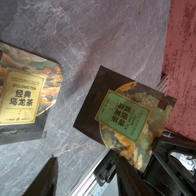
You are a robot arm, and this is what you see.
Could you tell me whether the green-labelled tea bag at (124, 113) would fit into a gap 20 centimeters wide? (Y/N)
Y
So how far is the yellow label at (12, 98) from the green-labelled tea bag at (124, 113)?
11.3 centimeters
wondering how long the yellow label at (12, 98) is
5.1 centimeters
